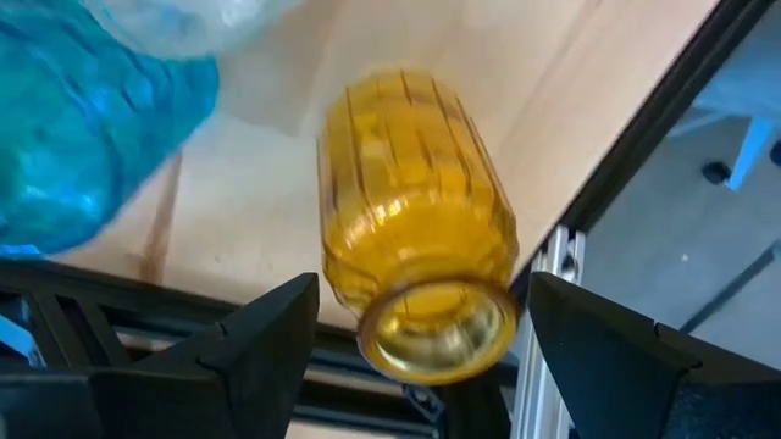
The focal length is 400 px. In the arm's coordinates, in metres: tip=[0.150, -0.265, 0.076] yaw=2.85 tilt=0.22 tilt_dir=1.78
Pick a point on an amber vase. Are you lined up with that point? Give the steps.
Amber vase: pixel (415, 274)
Spot straight below the gripper: (429, 291)
Error right in the image ≈ -0.006 m
Error up in the image ≈ 0.018 m
Image right, in the arm's axes = (cos(yaw), sin(yaw)) = (cos(2.85), sin(2.85)) = (-0.958, 0.287)
Image up, in the arm's axes = (-sin(yaw), cos(yaw)) = (-0.287, -0.958)
Move = error right × image right + error up × image up = -0.006 × (-0.958, 0.287) + 0.018 × (-0.287, -0.958) = (0.001, -0.019) m
New position = tip + move = (0.150, -0.265) + (0.001, -0.019) = (0.151, -0.284) m
Length of the move = √(0.001² + (-0.019)²) = 0.019 m
Lined up (within 0.02 m)? 0.019 < 0.02, so yes
